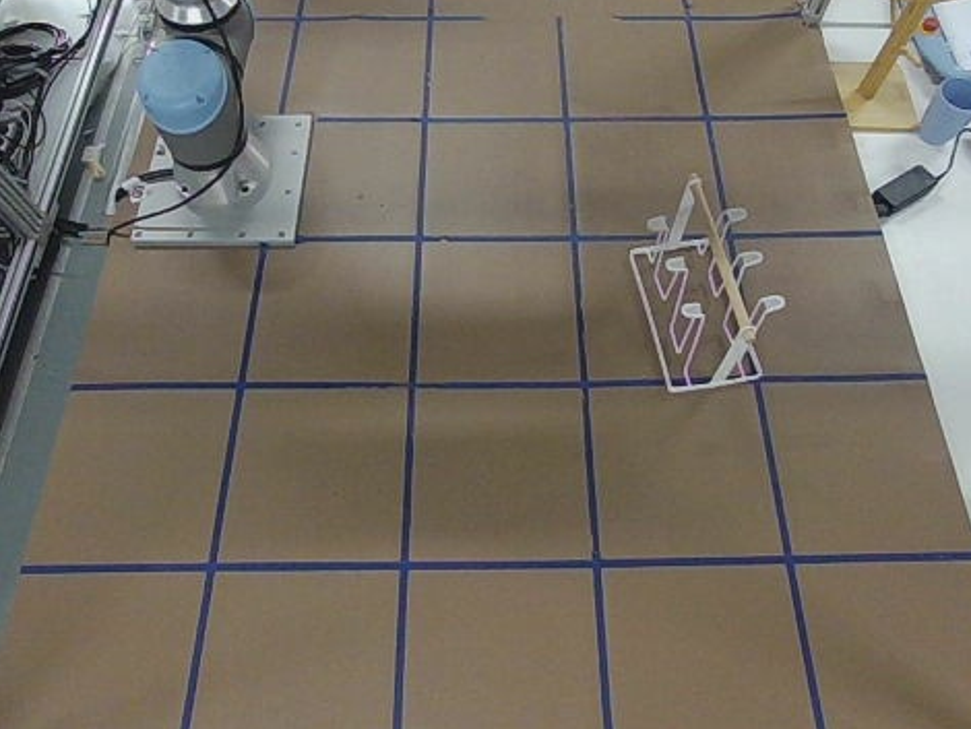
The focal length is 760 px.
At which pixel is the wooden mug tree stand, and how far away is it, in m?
(879, 91), 1.391 m
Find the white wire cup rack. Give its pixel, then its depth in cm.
(691, 273), 114.5 cm
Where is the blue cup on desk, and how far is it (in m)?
(957, 100), 1.306 m
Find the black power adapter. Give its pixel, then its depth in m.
(901, 191), 1.284 m
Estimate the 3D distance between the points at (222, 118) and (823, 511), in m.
0.96
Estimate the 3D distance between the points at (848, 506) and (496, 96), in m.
0.83
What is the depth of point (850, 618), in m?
0.91
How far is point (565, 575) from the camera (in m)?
0.94
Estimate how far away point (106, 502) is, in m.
0.98
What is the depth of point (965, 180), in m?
1.32
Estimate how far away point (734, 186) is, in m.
1.22
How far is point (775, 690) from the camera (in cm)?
87.4
